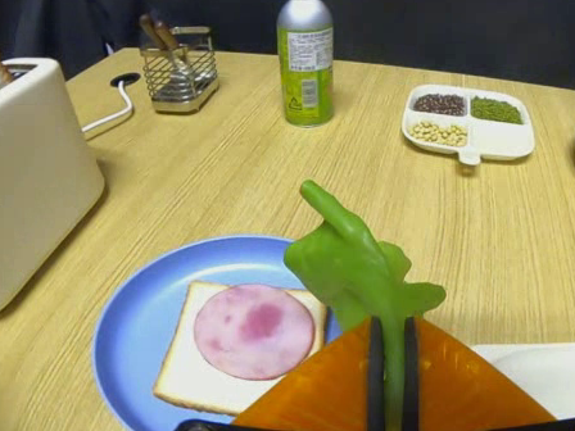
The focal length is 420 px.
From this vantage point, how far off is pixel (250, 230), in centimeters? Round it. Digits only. 37
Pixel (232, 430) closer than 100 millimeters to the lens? yes
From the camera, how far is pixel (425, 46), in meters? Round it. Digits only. 0.64
